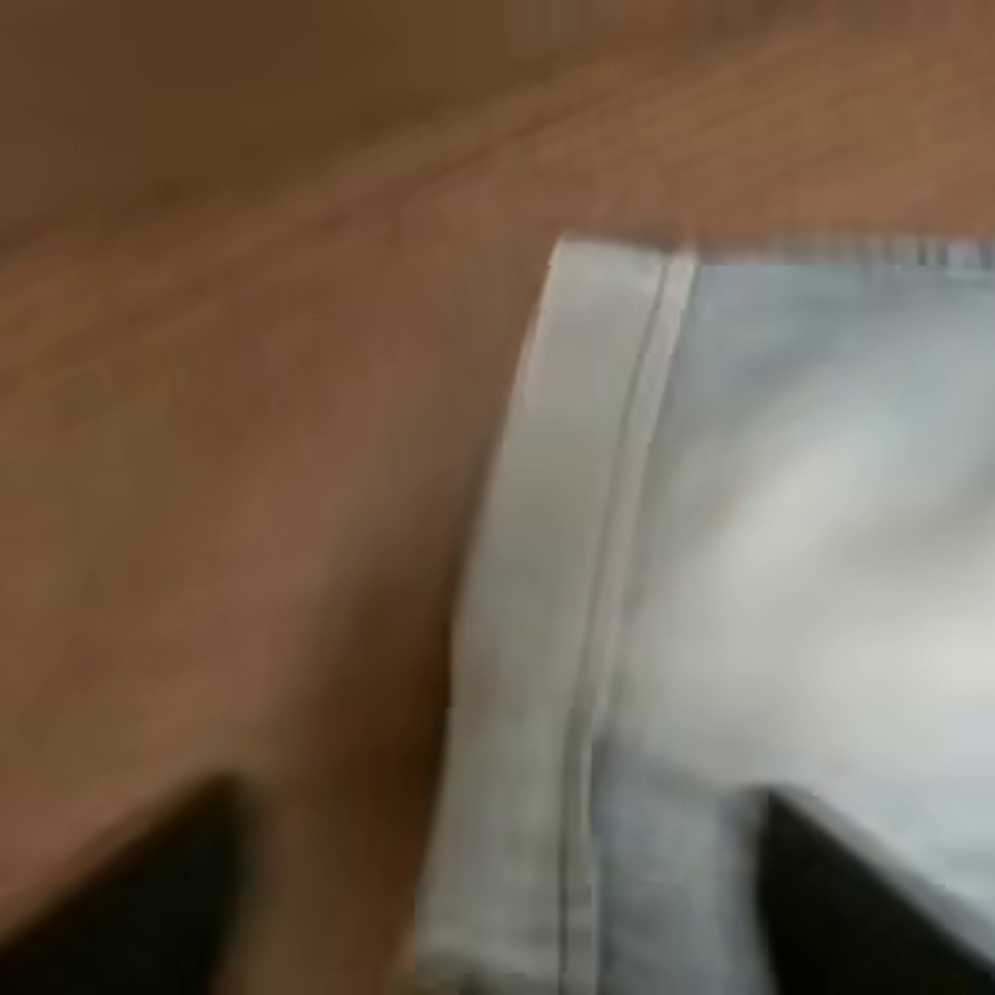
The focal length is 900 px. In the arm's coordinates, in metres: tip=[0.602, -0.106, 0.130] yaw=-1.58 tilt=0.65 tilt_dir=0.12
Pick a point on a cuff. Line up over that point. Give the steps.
Cuff: at (545, 554)
Spot straight below the gripper: (549, 733)
Offset right in the image ≈ 0.000 m
Offset up in the image ≈ 0.045 m
Image right, in the arm's axes = (cos(yaw), sin(yaw)) = (cos(-1.58), sin(-1.58)) = (-0.009, -1.000)
Image up, in the arm's axes = (-sin(yaw), cos(yaw)) = (1.000, -0.009)
Move = offset right × image right + offset up × image up = 0.000 × (-0.009, -1.000) + 0.045 × (1.000, -0.009) = (0.045, 0.000) m
Target = tip + move = (0.602, -0.106) + (0.045, 0.000) = (0.647, -0.106) m
Length of the move = √(0.045² + 0.000²) = 0.045 m
Lined up already (within 0.02 m)? 0.045 ≥ 0.02, so no
